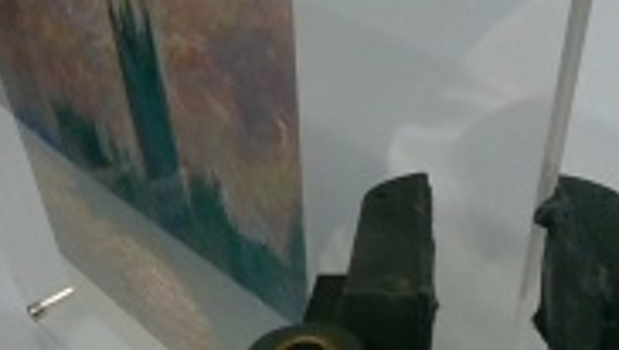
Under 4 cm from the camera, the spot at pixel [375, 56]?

no

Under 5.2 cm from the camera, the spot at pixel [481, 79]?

no

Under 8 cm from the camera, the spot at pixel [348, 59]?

no

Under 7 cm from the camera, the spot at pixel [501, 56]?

no

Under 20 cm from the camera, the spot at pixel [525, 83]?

yes

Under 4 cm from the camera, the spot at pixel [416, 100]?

no

